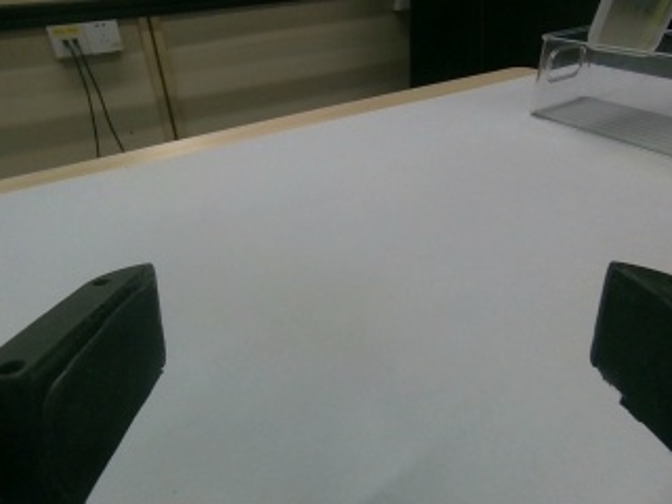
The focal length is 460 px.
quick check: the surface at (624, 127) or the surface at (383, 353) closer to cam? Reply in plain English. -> The surface at (383, 353) is closer.
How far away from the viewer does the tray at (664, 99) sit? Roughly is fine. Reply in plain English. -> Close to 36 centimeters.
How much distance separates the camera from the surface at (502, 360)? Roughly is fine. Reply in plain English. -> It's roughly 20 centimeters from the lens.
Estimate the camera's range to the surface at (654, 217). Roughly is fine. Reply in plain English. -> Roughly 29 centimeters.
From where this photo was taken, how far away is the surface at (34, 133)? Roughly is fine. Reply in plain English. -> Close to 121 centimeters.
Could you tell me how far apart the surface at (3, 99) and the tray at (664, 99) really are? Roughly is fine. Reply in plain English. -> I'd say 138 centimeters.
